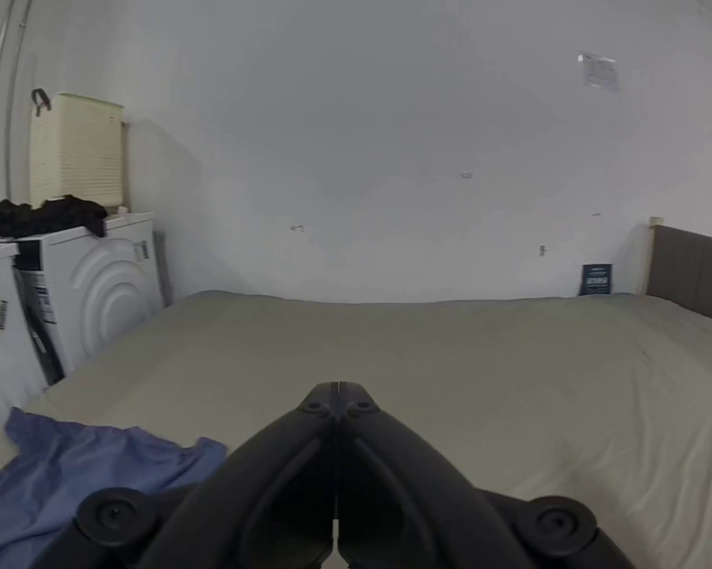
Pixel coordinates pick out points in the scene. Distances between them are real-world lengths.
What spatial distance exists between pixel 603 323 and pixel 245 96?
1.522 metres

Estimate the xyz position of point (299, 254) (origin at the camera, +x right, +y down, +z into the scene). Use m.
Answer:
(-0.216, -0.115, 1.215)

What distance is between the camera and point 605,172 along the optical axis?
40.86 inches

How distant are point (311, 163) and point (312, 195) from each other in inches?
4.85

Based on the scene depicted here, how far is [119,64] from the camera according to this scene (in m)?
0.990

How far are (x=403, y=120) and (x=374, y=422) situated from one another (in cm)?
116.3

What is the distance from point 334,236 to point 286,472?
1142 mm

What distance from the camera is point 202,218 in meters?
1.200

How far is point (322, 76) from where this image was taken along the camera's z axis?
1.013 metres

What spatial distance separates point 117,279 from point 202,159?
580mm

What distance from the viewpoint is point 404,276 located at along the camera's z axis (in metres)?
1.211

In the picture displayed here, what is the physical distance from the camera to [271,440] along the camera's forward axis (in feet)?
0.254

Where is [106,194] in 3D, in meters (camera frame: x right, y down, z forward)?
(-0.999, -0.338, 0.990)

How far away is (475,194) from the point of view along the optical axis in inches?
43.70

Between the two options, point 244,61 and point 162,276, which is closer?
point 244,61

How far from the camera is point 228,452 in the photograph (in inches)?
18.03

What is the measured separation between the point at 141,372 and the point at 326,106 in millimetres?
1043

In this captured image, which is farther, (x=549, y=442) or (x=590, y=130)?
(x=590, y=130)

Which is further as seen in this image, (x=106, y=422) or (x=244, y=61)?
(x=244, y=61)

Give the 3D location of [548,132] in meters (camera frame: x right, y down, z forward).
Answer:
(0.766, -0.575, 1.017)

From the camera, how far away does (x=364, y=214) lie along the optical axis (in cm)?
115.6
